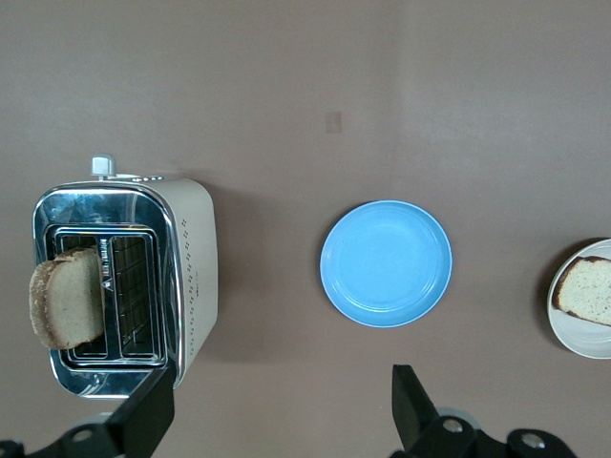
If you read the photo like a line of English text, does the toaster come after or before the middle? before
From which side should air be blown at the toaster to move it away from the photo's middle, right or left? right
